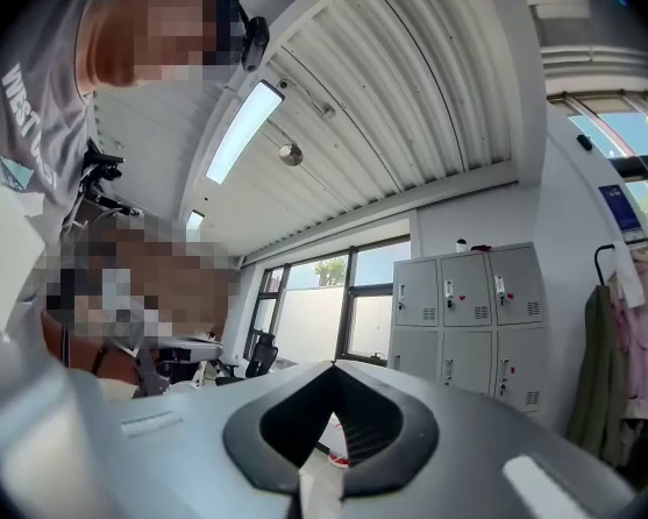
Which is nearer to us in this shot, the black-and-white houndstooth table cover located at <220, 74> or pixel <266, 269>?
not in this picture
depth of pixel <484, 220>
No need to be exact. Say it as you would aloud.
one hundred twenty-one centimetres
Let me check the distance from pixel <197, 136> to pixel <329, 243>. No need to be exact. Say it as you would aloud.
two hundred twenty-one centimetres
